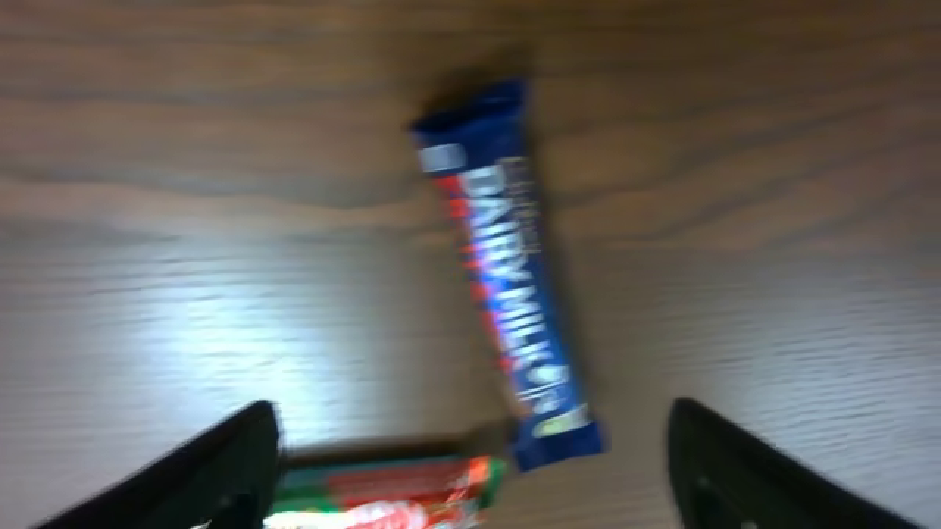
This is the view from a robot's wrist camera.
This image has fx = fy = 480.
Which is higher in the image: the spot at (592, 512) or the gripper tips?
In the image, the gripper tips appear higher than the spot at (592, 512).
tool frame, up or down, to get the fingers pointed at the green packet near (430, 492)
It's down.
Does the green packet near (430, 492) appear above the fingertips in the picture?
No.
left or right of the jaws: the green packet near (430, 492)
It's left for the green packet near (430, 492).
